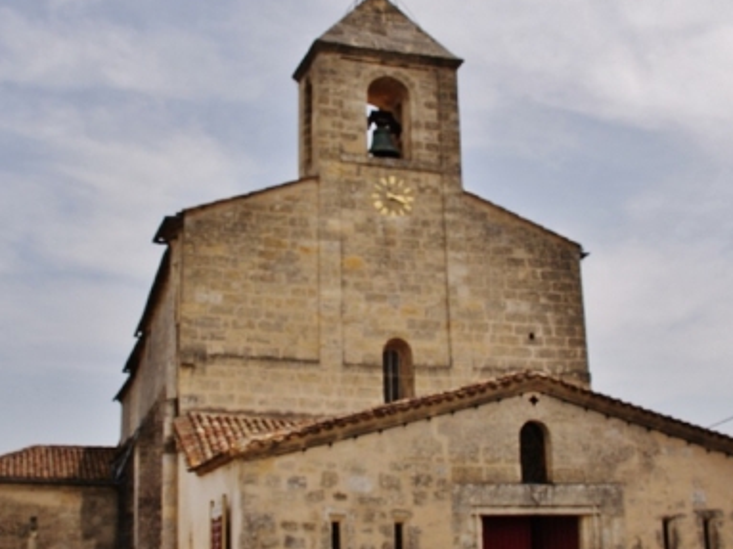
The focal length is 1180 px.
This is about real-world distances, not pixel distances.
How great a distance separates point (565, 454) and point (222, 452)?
199 inches

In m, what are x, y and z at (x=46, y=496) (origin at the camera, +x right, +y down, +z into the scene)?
(-7.00, 4.86, 25.69)

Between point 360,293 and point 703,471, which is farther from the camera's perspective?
point 360,293

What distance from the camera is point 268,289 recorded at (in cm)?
2291

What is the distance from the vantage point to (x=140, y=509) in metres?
22.5

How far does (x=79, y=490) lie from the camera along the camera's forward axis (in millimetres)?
25947

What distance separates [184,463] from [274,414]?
6.91ft

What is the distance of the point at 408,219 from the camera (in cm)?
2415

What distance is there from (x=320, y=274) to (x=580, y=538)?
8.25 metres

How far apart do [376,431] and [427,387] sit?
6812 millimetres

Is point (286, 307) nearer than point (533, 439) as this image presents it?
No

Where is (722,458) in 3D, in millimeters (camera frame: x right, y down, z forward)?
(5428, 2801, 17980)

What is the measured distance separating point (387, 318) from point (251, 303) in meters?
2.74

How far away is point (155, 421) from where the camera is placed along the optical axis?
75.7ft

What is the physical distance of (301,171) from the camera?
81.9 ft

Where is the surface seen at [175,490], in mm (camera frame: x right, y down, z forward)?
(-3558, 4017, 21830)

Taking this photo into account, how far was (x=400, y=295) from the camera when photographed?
23645 mm

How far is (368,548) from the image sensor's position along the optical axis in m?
16.1

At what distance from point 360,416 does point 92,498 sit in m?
11.6

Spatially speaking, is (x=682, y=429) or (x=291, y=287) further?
(x=291, y=287)

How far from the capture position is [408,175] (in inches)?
965
